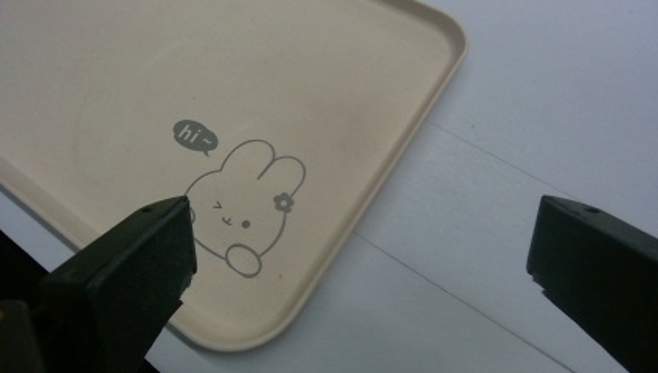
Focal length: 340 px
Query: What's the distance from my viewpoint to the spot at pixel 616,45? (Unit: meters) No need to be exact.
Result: 0.26 m
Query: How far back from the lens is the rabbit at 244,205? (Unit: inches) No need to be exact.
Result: 7 in
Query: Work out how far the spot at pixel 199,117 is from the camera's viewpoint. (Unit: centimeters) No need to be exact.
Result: 21 cm
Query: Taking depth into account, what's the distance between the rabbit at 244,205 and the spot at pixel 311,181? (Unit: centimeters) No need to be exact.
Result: 4 cm
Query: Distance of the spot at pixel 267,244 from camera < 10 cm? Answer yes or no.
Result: No
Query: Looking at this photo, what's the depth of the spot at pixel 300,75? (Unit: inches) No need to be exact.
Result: 9 in
